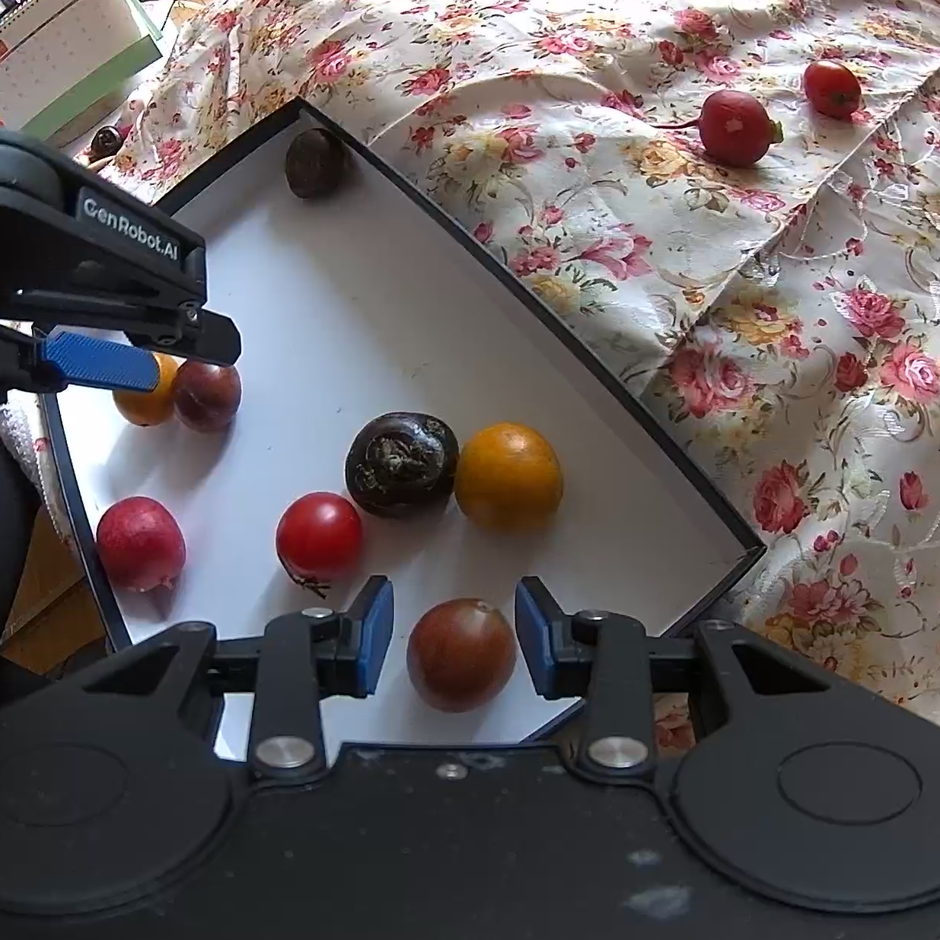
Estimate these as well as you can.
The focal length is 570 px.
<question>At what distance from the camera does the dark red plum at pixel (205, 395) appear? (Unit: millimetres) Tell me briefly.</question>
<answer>About 233 millimetres.</answer>
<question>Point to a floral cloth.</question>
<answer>(821, 407)</answer>
